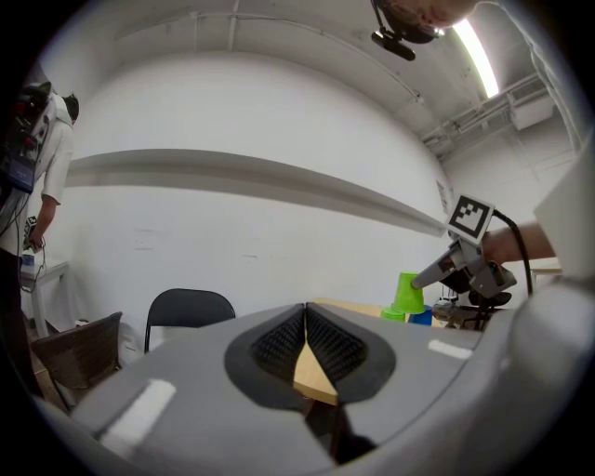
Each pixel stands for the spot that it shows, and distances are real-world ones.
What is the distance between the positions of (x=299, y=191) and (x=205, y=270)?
72.0 centimetres

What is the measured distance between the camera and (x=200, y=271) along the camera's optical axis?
61.6cm

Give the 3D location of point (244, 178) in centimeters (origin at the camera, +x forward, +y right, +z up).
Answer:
(77.3, -34.1, 34.3)

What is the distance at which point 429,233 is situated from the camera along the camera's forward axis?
1.499m

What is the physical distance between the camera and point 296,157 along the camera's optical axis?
2.397 feet

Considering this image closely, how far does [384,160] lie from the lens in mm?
1066

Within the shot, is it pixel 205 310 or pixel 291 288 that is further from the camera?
pixel 291 288

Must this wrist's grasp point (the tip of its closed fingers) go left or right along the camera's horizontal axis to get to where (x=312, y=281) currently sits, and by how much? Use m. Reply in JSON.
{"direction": "right", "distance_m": 0.064}

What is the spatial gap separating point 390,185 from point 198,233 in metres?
1.396

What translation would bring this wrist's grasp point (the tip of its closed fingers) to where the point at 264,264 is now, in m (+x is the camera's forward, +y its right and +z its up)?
(0.629, -0.205, -0.101)

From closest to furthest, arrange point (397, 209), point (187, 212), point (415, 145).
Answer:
point (187, 212), point (397, 209), point (415, 145)

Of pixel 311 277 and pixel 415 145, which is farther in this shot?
pixel 415 145

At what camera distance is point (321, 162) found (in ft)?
2.582

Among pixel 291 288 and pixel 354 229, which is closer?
pixel 291 288

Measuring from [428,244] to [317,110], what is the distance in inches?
76.65

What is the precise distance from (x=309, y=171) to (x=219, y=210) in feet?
1.793

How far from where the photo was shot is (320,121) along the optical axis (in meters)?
0.863

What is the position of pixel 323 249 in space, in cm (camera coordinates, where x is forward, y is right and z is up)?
(88.0, 14.7, -8.6)

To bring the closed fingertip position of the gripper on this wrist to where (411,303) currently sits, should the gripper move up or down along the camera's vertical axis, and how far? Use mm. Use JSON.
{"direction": "down", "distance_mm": 72}

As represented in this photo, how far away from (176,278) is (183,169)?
62.5 cm

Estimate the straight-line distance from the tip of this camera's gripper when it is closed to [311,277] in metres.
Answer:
0.739

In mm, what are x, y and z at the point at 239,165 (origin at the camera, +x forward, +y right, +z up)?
(709, -348, 399)

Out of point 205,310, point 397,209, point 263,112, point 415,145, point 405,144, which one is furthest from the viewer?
point 415,145

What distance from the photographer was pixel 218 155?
2.001 ft

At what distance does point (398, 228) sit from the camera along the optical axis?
3.980 ft

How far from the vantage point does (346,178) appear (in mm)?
836

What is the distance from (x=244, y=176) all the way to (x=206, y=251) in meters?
0.483
